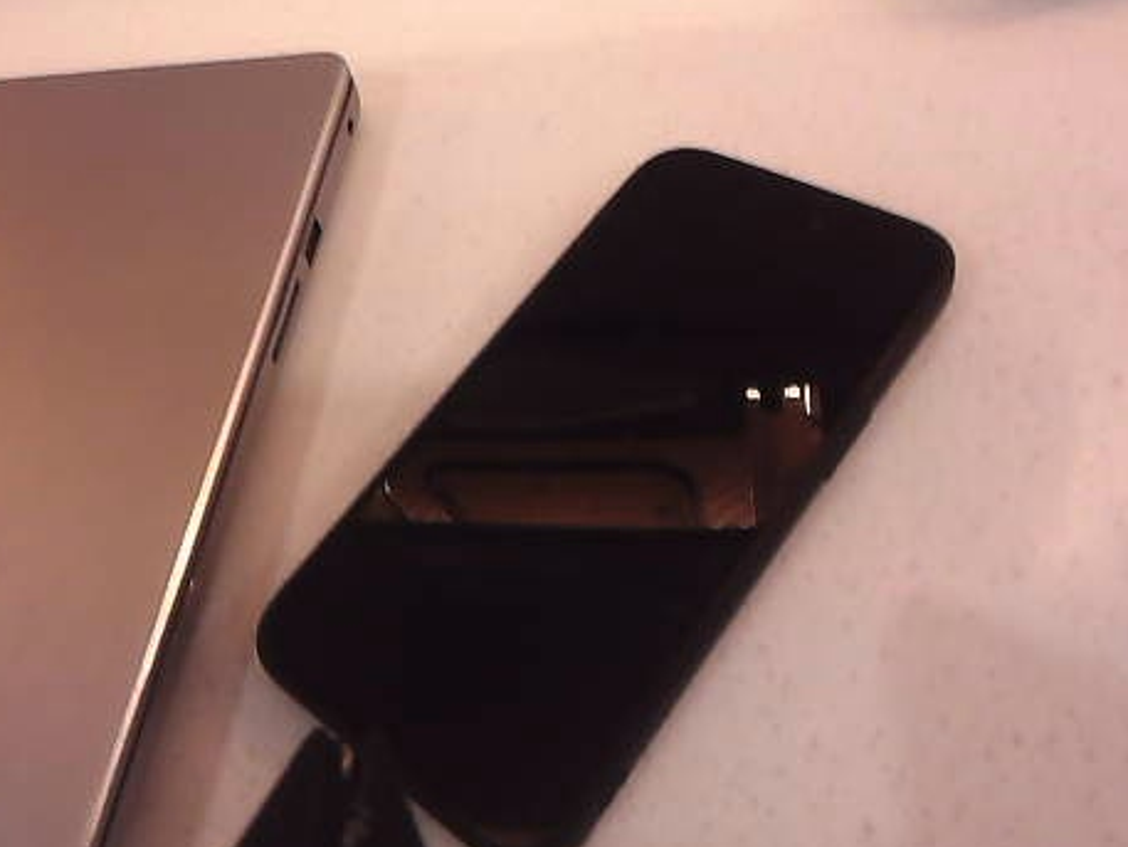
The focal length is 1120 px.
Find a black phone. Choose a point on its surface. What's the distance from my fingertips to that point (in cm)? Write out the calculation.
Where the fingertips would meet: at (351, 781), depth: about 9.6 cm
Black phone: at (504, 613), depth: about 22.4 cm
Ahead = object depth - fingertip depth = 22.4 - 9.6 = 12.8 cm
Right of the fingertips: about 1.9 cm
Down from the fingertips: about 1.6 cm
Straight-line distance = sqrt(ahead^2 + right^2 + down^2) = sqrt(12.8^2 + 1.9^2 + 1.6^2) = 13.0 cm
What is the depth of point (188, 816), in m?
0.225
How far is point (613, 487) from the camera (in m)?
0.234
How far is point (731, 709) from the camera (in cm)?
21.2
